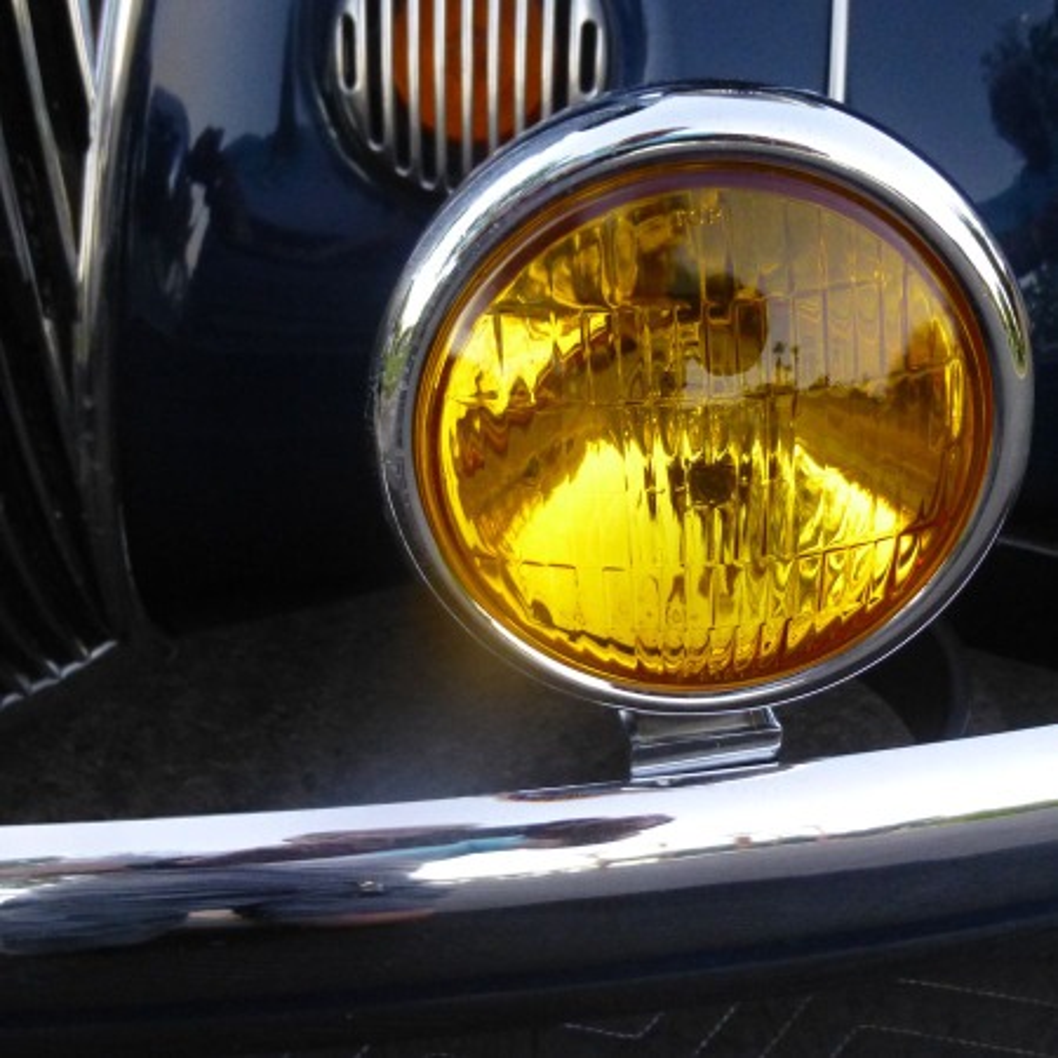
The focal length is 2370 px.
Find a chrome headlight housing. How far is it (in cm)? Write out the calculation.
Position in the image: (701, 400)
Edge pixels: (386, 485), (1021, 311)
Apparent size = √((1021 − 386)² + (485 − 311)²) = 658 px
Real size ≈ 17.2 cm
Depth = focal length × real size ÷ apparent size = 2370 × 17.2 ÷ 658 = 62.0 cm
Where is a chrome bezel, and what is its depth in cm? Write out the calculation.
Position in the image: (704, 139)
Edge pixels: (384, 327), (1023, 318)
Apparent size = √((1023 − 384)² + (327 − 318)²) = 639 px
Real size ≈ 16.3 cm
Depth = focal length × real size ÷ apparent size = 2370 × 16.3 ÷ 639 = 60.5 cm
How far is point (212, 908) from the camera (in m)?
0.658
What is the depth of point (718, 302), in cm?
61.1
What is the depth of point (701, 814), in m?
0.669
